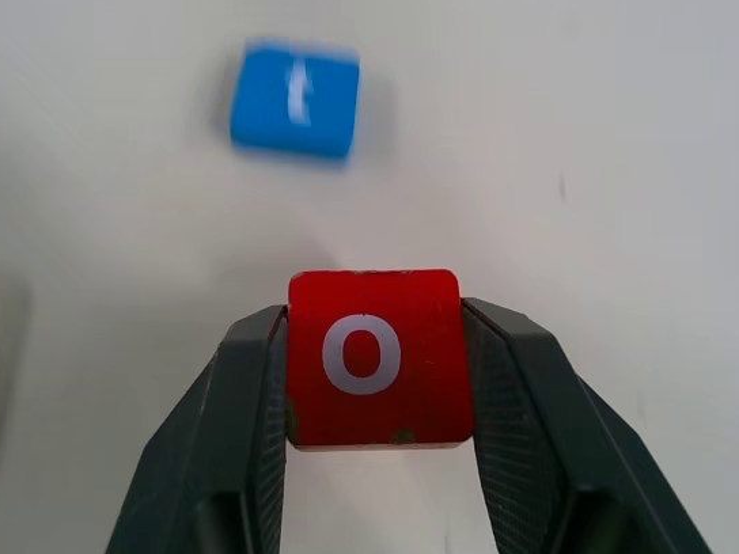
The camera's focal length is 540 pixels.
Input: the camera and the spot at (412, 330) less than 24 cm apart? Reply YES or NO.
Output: YES
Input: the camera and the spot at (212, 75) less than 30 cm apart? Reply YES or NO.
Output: YES
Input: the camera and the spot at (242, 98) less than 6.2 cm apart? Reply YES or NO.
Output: NO
